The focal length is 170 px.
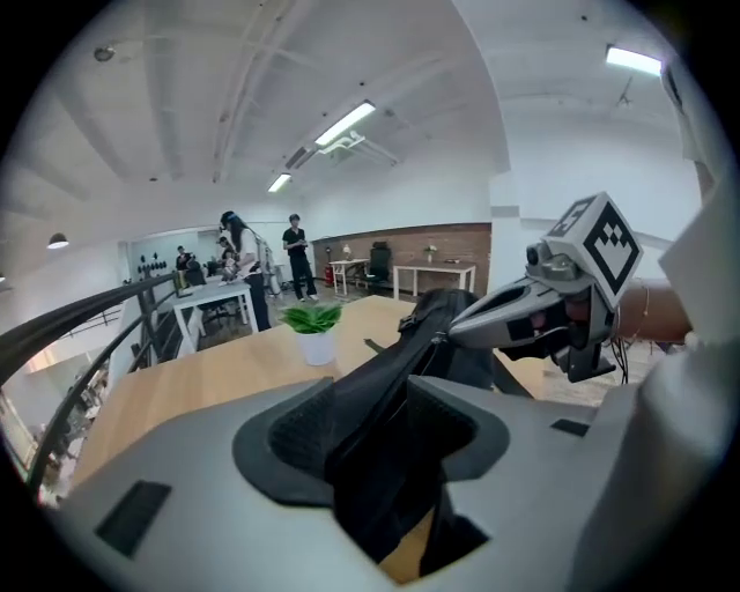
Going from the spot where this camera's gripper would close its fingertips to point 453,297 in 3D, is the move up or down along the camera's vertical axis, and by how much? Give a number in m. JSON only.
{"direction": "up", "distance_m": 0.048}

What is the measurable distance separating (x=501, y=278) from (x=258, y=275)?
3.256 meters

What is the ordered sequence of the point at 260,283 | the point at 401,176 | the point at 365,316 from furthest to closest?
1. the point at 401,176
2. the point at 260,283
3. the point at 365,316

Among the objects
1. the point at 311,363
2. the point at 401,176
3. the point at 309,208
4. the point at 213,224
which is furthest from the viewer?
the point at 309,208

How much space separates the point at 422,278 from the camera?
10.885 feet

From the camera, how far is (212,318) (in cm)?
239.1

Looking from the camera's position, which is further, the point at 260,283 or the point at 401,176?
the point at 401,176

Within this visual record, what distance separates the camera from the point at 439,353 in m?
0.163

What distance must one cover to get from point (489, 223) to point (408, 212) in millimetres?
1470

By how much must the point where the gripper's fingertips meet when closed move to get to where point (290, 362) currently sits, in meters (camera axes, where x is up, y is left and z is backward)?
(-0.122, 0.213, -0.301)

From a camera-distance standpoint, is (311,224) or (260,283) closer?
(260,283)

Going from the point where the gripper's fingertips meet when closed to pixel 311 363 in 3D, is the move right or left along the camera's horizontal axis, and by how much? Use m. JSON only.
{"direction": "left", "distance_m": 0.151}

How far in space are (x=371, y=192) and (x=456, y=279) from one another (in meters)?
2.561

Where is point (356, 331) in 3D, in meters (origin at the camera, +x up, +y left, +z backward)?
(-0.123, 0.046, -0.571)

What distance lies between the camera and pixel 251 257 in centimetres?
169.0

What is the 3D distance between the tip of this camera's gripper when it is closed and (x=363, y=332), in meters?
0.461

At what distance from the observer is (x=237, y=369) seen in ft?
1.207

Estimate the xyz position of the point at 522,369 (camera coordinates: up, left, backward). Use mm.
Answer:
(-171, -345, -306)

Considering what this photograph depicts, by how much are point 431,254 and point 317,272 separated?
13.023ft

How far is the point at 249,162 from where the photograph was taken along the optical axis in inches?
123.33

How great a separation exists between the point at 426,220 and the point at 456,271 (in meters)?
1.258

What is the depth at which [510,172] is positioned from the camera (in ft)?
5.671

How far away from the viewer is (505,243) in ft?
6.840

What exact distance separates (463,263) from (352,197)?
2970 mm

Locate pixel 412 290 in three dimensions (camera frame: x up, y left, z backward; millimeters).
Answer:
(76, -858, -3532)

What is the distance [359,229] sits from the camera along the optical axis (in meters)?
4.038

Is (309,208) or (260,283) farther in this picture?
(309,208)
